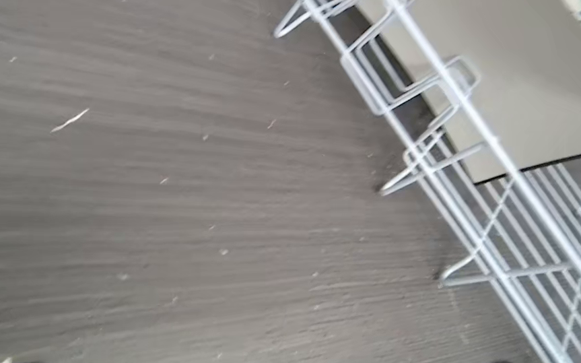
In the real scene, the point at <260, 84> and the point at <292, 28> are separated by 2.5 inches, point to point.
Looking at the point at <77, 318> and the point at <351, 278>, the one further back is the point at <351, 278>.
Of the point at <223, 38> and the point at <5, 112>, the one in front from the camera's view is the point at <5, 112>.
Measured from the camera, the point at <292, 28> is 14.5 inches away.
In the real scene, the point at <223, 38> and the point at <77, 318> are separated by 8.1 inches, point to point.
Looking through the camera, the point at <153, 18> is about 11.8 inches away.
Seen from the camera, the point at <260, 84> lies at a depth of 13.3 inches.
